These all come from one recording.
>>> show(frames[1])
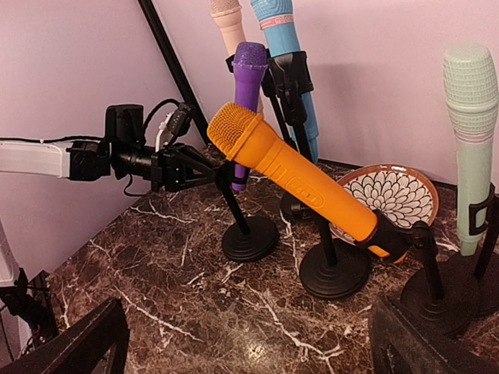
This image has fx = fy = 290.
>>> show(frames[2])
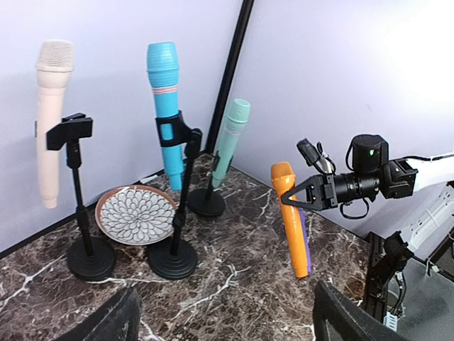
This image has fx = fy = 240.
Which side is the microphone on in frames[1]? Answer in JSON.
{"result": "right"}
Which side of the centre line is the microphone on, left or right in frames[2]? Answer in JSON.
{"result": "left"}
